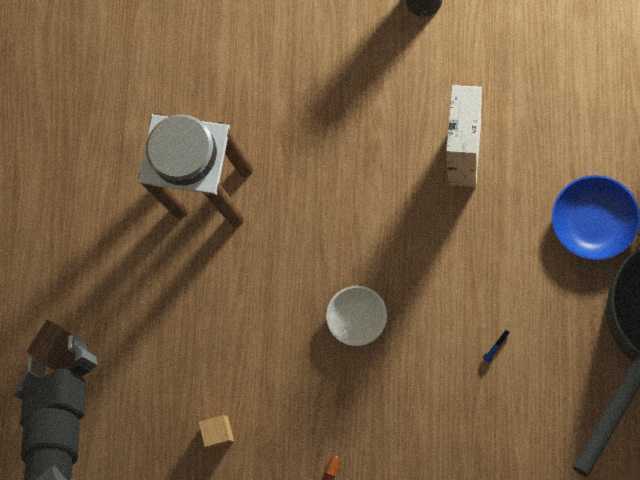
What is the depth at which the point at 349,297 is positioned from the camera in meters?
1.744

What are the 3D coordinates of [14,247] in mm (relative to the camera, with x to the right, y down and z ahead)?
(-435, 11, 1824)

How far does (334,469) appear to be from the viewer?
5.562 ft

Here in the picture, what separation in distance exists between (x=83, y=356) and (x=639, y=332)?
0.727 m

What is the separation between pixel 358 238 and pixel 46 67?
1.734ft

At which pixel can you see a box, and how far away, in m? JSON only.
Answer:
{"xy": [463, 135], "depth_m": 1.604}

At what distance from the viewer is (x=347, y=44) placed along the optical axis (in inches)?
71.97

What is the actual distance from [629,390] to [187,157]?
0.618m

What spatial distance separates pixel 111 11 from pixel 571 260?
2.480 feet

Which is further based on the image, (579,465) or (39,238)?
(39,238)

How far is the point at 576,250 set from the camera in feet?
5.616

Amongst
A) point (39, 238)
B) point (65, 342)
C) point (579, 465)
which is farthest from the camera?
point (39, 238)

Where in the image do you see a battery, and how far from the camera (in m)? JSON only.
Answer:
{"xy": [332, 468], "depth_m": 1.695}

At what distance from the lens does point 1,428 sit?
5.814ft

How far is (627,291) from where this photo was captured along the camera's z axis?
170.8cm

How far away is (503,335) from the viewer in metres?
1.710

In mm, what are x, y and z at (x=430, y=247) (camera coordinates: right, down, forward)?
(151, 10, 1755)

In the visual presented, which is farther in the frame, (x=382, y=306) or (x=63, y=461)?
(x=382, y=306)

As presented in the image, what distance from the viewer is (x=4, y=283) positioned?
71.43 inches
